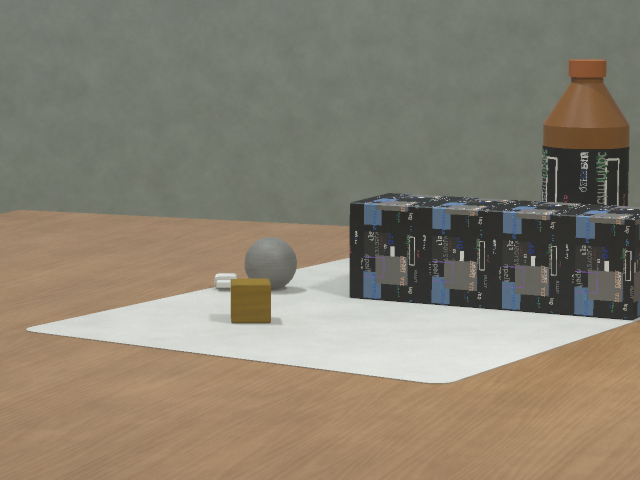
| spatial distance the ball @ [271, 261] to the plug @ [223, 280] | 0.04 meters. |
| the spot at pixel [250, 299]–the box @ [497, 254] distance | 0.19 meters. |
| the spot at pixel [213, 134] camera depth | 5.03 meters. |
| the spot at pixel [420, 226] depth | 1.53 meters. |
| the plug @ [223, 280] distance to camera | 1.59 meters. |
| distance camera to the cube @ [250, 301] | 1.44 meters. |
